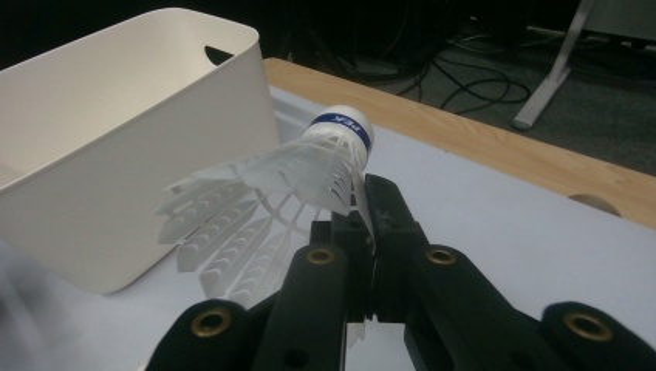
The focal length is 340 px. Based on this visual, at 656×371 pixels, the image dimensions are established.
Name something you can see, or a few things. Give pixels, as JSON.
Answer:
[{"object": "white bin", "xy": [93, 132]}, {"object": "white shuttlecock", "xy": [294, 181]}]

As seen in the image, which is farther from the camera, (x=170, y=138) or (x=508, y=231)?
(x=508, y=231)

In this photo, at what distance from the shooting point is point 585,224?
1.000 feet

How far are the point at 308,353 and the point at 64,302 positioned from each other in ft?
1.182

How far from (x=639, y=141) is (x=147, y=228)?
5.197 feet

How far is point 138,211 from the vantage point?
0.893ft

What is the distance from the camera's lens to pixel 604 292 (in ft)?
0.863

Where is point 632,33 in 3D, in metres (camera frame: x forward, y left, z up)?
(1.273, -1.157, 0.578)

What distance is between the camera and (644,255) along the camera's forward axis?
0.919 ft

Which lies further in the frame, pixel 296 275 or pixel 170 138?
pixel 170 138

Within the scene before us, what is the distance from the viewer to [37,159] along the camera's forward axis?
1.159 ft

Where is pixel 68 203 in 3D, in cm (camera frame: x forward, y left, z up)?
(22.7, 17.6, -1.2)

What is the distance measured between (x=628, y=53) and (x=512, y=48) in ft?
1.574

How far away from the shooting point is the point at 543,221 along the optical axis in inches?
12.27

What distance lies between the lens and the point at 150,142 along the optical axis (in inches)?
9.94

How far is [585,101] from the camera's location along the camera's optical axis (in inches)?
54.20

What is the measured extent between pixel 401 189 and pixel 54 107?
372mm

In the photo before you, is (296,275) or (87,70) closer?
(296,275)
